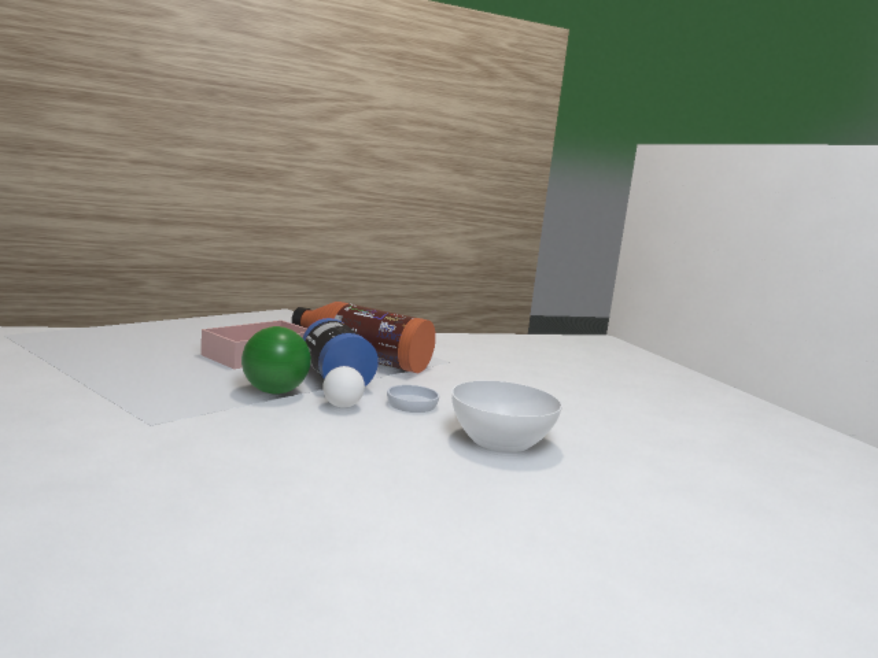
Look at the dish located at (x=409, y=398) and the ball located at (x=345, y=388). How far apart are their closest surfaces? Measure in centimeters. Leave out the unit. 3
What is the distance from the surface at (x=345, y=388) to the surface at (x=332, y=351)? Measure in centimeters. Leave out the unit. 6
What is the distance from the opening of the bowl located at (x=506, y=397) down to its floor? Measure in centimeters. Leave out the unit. 4
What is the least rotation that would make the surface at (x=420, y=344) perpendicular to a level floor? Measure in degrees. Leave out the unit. 0
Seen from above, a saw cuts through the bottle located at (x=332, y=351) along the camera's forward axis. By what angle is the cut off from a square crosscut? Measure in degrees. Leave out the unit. 65
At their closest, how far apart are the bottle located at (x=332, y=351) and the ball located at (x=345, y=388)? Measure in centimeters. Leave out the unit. 2
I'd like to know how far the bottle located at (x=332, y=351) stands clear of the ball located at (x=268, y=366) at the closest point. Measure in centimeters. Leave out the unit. 1
